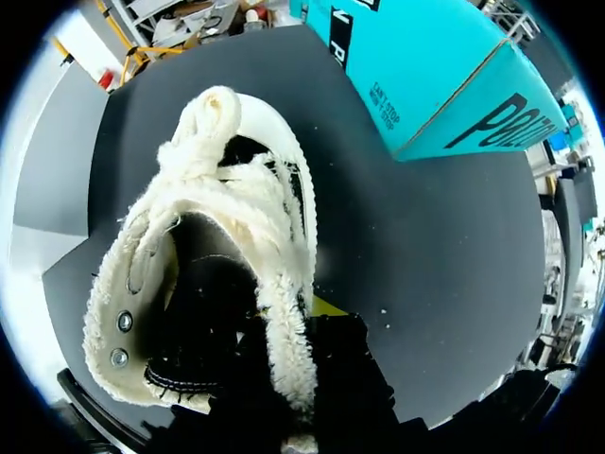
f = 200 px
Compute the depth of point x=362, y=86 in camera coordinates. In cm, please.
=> 16.1 centimeters.
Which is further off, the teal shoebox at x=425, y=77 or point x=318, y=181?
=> Point x=318, y=181.
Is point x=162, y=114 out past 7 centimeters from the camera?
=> Yep.
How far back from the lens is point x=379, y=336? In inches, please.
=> 6.0 inches.
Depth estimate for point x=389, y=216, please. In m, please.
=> 0.166 meters.
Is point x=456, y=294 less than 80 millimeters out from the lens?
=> Nope.
